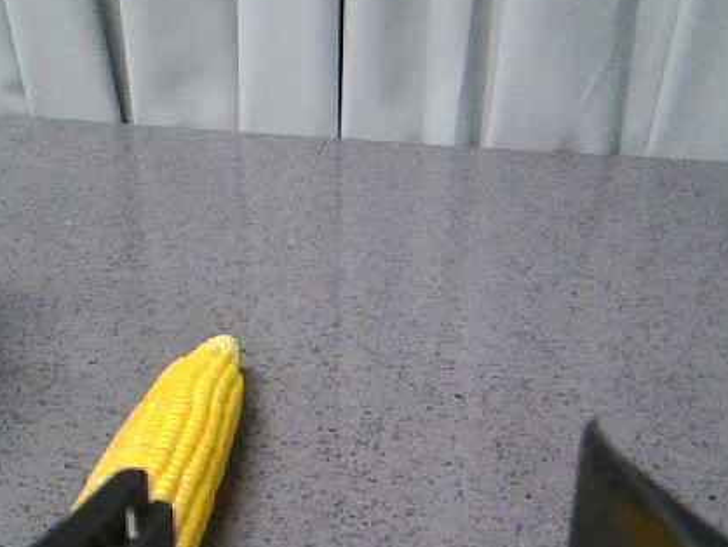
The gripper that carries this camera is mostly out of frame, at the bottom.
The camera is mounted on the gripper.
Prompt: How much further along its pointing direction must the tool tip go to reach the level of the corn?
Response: 0.207 m

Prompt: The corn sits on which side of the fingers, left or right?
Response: left

